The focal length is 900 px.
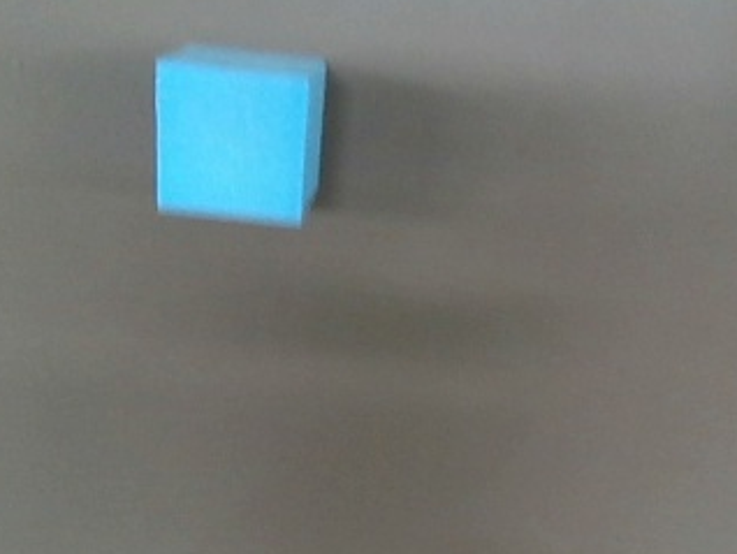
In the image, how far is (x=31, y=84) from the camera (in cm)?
43.4

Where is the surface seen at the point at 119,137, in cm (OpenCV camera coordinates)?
(-11.8, -6.6, 44.0)

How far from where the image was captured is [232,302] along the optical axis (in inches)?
18.34

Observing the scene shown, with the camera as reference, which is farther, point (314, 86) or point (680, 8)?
point (680, 8)

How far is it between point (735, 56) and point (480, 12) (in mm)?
119

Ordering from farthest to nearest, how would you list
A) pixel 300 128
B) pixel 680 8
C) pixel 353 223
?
pixel 353 223 → pixel 680 8 → pixel 300 128

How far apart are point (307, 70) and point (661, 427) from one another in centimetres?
26.4

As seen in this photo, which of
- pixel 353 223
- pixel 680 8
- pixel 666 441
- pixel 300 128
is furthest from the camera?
pixel 666 441

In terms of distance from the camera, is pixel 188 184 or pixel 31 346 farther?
pixel 31 346

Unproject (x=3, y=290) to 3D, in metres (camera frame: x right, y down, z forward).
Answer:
(-0.187, 0.008, 0.472)

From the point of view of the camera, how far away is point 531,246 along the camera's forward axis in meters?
0.45

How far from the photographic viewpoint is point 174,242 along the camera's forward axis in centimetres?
45.7

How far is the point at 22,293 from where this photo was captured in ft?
1.55

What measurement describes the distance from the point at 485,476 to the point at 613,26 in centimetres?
24.4

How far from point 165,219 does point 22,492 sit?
190mm

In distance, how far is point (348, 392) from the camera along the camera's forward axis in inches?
18.90

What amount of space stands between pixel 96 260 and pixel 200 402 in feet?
0.30

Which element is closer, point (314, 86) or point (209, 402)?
point (314, 86)

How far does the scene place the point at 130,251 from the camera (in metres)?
0.46

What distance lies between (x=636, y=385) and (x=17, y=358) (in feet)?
1.08

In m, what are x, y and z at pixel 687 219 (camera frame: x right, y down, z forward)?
(0.157, -0.028, 0.435)

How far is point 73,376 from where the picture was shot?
48.7 centimetres

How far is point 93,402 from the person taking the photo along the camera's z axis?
0.49m
